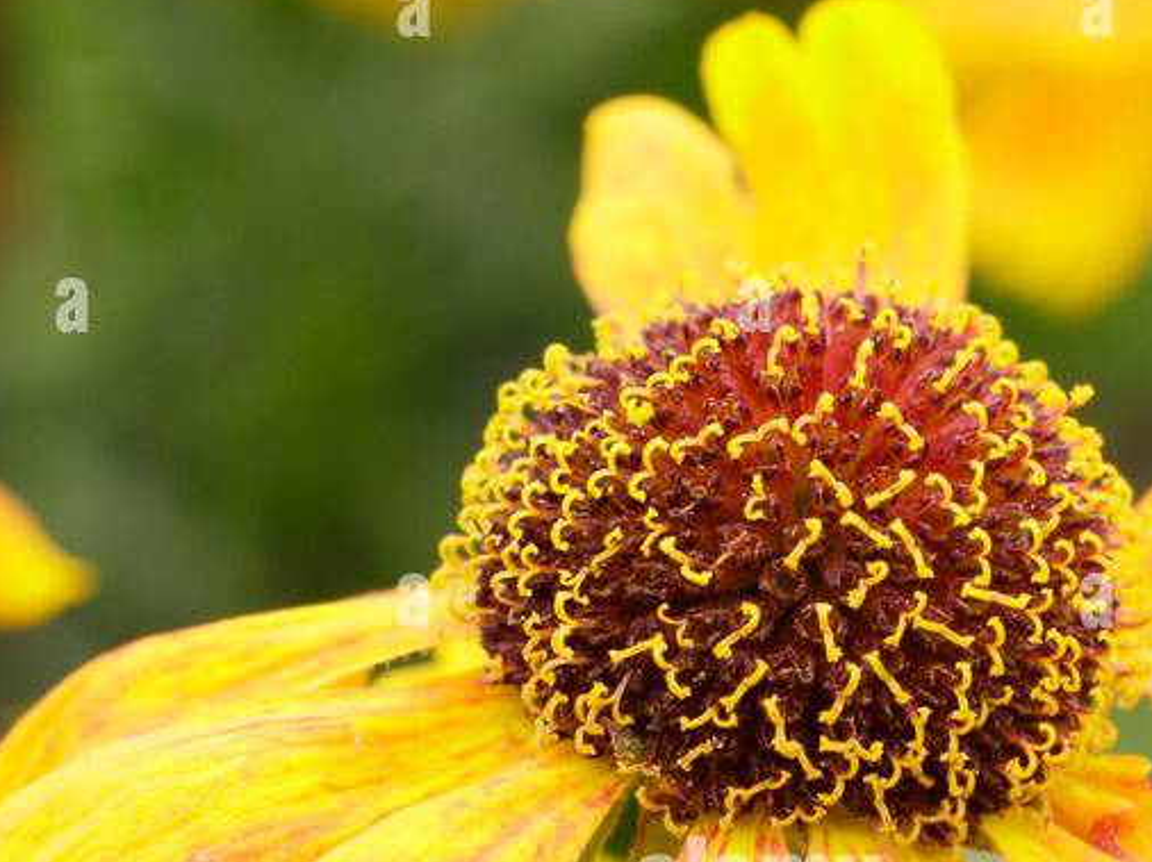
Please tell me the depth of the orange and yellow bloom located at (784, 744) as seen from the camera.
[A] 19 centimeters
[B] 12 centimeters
A
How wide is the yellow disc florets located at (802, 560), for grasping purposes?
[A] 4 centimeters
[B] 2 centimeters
B
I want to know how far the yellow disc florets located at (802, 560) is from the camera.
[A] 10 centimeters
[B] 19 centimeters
B
